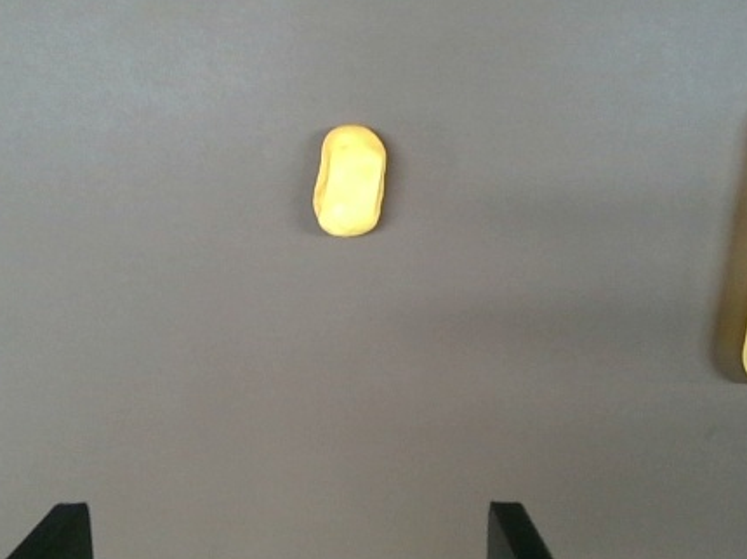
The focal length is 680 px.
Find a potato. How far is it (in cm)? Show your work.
Pixel: (351, 181)
Edge pixels: (343, 236), (359, 126)
Size in the image = sqrt((359 - 343)^2 + (236 - 126)^2) = 111 px
Actual size ≈ 9.1 cm
Distance = focal length * actual size / size in the image = 680 * 9.1 / 111 = 55.7 cm
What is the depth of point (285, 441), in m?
0.659
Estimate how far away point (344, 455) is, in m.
0.658
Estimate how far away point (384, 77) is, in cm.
57.7
